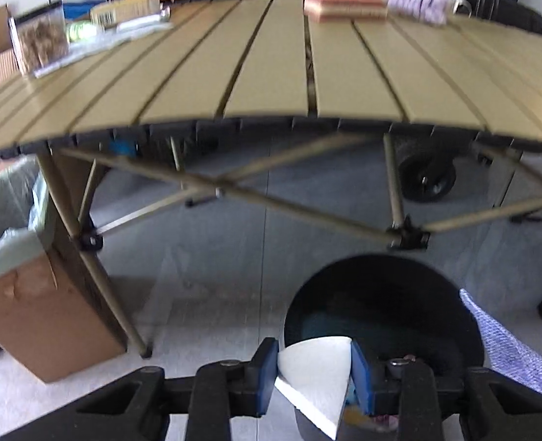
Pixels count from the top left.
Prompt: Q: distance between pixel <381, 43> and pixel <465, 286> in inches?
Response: 22.8 inches

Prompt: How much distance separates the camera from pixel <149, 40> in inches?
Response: 16.8 inches

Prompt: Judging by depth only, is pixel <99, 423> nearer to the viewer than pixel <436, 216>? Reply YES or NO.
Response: YES

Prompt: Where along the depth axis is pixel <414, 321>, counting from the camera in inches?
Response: 18.3 inches

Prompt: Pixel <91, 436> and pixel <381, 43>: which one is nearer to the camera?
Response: pixel <91, 436>

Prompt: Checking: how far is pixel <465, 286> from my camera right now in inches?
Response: 28.1 inches

